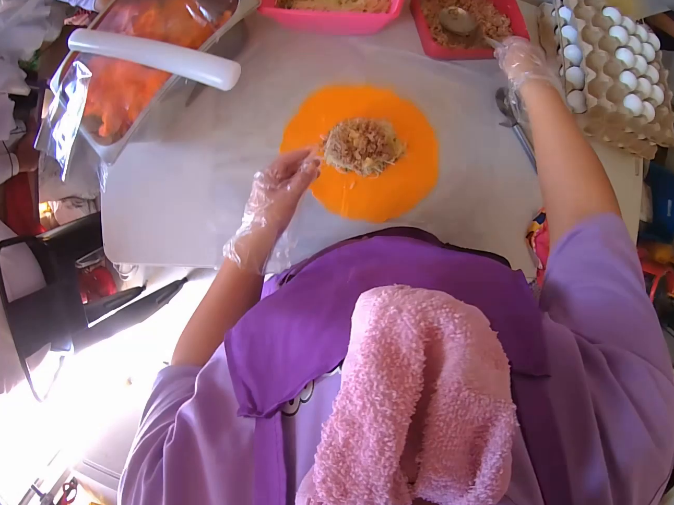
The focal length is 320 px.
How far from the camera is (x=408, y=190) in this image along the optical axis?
51.8 cm

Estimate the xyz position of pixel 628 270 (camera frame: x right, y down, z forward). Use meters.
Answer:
(0.252, 0.012, 0.191)

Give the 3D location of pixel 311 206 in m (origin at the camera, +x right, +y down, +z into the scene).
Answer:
(-0.042, -0.075, 0.521)

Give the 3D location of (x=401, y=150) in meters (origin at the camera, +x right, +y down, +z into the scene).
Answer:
(0.103, -0.166, 0.494)

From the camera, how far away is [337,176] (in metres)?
0.51

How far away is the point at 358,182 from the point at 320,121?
0.401 ft

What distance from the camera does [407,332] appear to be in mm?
116

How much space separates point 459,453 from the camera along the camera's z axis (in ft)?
0.34

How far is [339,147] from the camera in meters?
0.48

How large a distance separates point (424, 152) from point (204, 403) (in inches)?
18.82

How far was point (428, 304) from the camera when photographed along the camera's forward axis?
0.12m

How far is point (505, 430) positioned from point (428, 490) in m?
0.04

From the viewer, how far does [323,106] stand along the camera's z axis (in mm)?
493

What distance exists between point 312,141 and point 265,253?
22.5 centimetres

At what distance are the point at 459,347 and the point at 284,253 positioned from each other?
344 millimetres

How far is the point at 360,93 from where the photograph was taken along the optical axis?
19.18 inches

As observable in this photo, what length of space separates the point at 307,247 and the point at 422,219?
0.20m

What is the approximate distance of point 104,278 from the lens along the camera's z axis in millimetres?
1210
